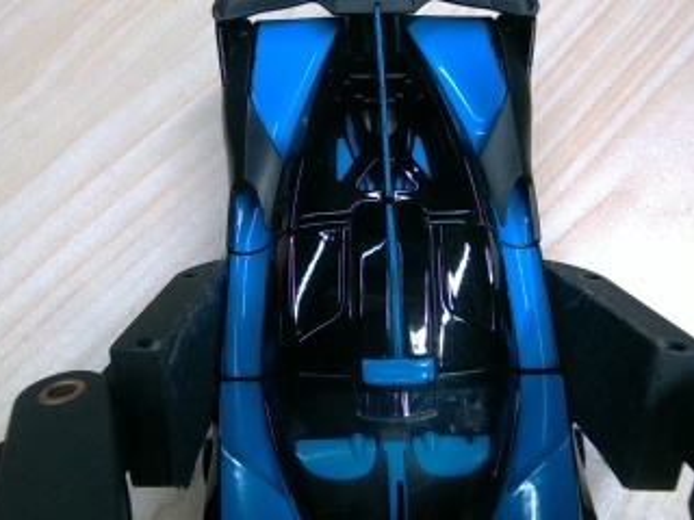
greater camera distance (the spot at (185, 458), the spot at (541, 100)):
The spot at (541, 100).
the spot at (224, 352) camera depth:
80 millimeters.
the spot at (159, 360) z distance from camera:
62 millimeters.
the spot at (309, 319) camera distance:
78 millimeters.
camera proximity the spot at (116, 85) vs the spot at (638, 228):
The spot at (638, 228).
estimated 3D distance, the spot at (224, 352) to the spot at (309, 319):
16 millimeters.
